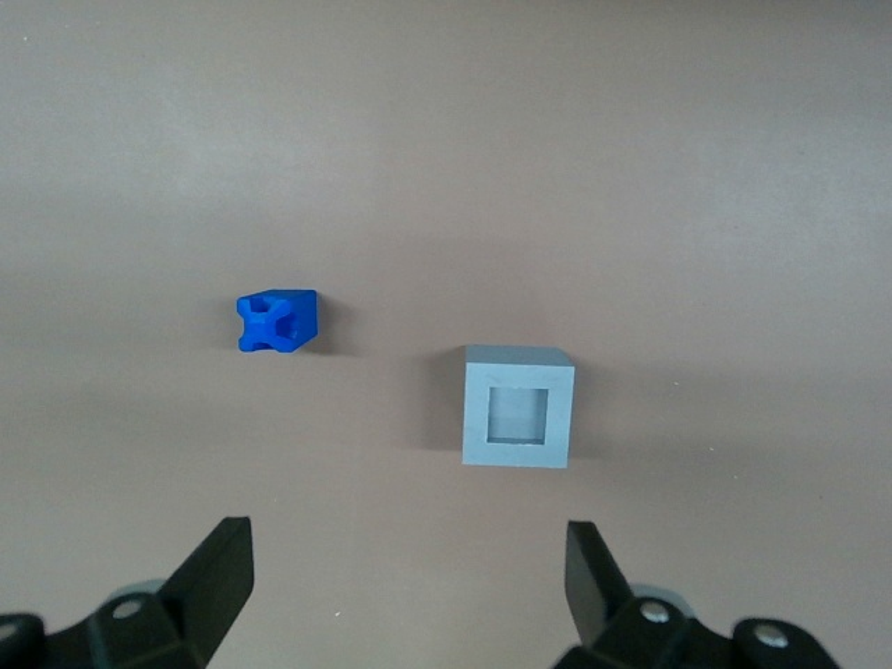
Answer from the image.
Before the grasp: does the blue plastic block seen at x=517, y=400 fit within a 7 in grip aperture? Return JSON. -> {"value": true}
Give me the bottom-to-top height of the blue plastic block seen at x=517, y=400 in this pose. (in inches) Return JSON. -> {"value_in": 3.1}
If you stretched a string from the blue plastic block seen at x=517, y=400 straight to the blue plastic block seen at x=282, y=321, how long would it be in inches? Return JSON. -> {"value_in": 8.3}
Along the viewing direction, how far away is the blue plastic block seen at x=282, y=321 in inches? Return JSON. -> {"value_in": 17.6}
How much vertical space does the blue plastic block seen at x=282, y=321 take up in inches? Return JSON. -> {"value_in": 3.6}
